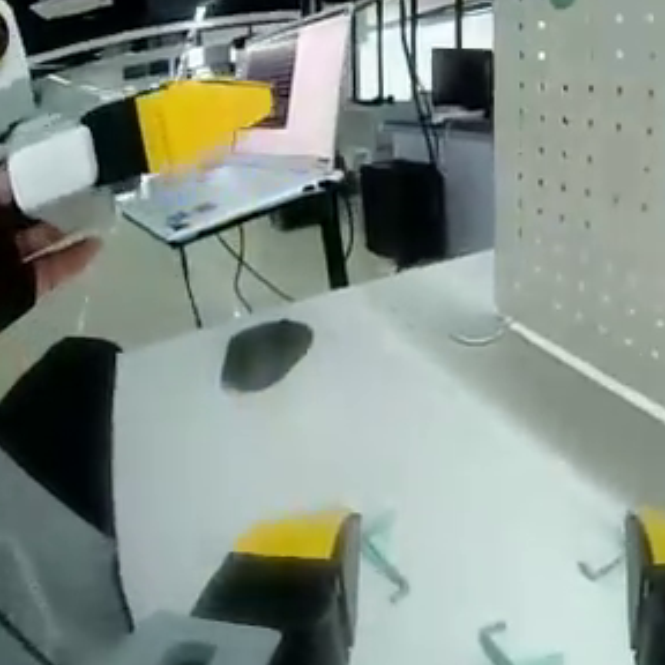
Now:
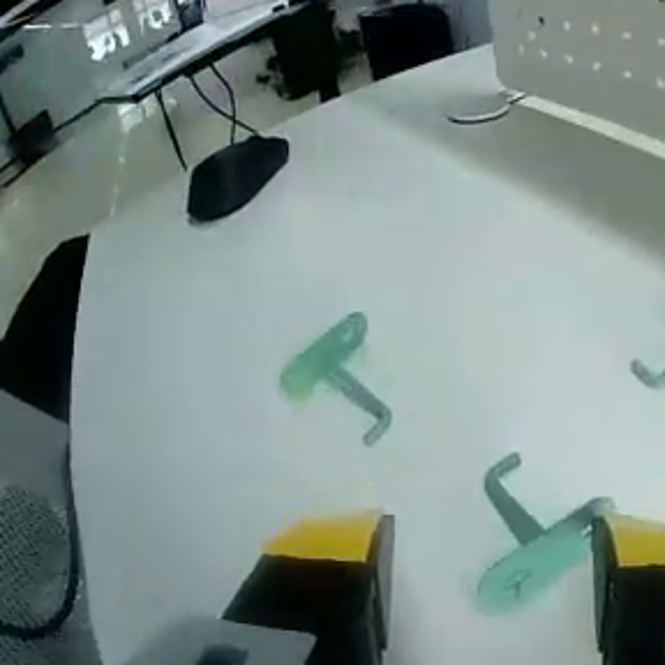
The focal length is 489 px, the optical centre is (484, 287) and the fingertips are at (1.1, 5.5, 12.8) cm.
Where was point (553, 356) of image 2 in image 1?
[528, 557]
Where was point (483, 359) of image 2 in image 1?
[478, 552]
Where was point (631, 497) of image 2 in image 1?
[581, 661]
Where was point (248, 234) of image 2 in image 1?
[274, 412]
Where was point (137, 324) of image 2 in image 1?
[178, 472]
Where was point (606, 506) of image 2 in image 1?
[561, 661]
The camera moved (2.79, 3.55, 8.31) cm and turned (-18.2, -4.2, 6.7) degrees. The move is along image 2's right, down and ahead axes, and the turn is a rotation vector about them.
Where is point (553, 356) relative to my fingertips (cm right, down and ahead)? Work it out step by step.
Match in image 1: (528, 557)
Lens distortion: too large to triangulate
Depth ≈ 18.6 cm
Right of the camera = (x − centre x) × depth ÷ focal length = (553 − 484) × 18.6 ÷ 489 = 2.6 cm
Down from the camera = (y − centre y) × depth ÷ focal length = (356 − 287) × 18.6 ÷ 489 = 2.6 cm
Offset = (right, down, depth) − fingertips = (2.6, 2.6, 18.6) − (1.1, 5.5, 12.8) = (1.5, -2.9, 5.8) cm
If I closed now, would that point be between the fingertips? no
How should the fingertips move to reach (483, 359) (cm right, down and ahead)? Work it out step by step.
Match in image 1: (478, 552)
Lens distortion: noticeable, but triangulation still works here
Without the rotation = (478, 552) rotated by (18.2, 4.2, -6.7) degrees = (532, 373)
Parallax in x = 532 − 483 = 49 px
Pixels from centre = 532 − 484 = 48 px
Depth = (focal length × move right − pixels from centre × move ahead) ÷ parallax = (489 × 2.79 − 48 × 8.31) ÷ 49 = (1364.31 − 398.88) ÷ 49 = 965.43 ÷ 49 = 19.7 cm
Right of the camera = (x − centre x) × depth ÷ focal length = (483 − 484) × 19.7 ÷ 489 = 0.0 cm
Down from the camera = (y − centre y) × depth ÷ focal length = (359 − 287) × 19.7 ÷ 489 = 2.9 cm
Offset = (right, down, depth) − fingertips = (0.0, 2.9, 19.7) − (1.1, 5.5, 12.8) = (-1.1, -2.6, 6.9) cm
If I closed now, would that point be between the fingertips? no
